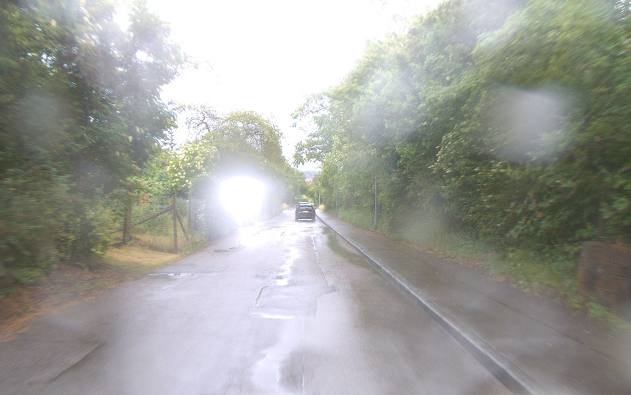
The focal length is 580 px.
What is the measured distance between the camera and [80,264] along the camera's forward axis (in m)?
10.7

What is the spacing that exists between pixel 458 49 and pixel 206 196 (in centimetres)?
1254

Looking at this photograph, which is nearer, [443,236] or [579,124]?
[579,124]

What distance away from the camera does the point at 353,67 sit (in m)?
21.2

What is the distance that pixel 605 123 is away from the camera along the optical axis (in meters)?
6.35

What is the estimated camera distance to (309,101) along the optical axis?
3412 cm

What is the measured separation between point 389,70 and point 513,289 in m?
9.68

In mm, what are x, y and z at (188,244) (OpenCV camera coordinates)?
(-3728, 1317, 17045)

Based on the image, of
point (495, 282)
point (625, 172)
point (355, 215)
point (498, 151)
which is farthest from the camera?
point (355, 215)

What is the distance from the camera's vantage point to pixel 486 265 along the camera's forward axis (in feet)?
36.6

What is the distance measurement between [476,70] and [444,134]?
3078 millimetres

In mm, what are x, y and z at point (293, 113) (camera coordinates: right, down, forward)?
(-1339, -4772, 34406)

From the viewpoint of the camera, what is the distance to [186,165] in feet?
121

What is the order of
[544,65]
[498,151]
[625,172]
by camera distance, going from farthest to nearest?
[498,151] > [544,65] > [625,172]

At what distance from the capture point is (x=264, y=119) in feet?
174

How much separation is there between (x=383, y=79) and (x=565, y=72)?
11.6 metres

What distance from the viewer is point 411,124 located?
13.7 m

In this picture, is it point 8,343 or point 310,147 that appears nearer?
point 8,343

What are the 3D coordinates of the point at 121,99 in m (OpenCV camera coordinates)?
(-3.90, -1.87, 11.64)

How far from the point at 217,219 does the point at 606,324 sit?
17.7 metres

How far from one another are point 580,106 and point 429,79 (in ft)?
15.5

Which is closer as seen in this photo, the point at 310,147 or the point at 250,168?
the point at 310,147

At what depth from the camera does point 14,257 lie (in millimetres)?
6383
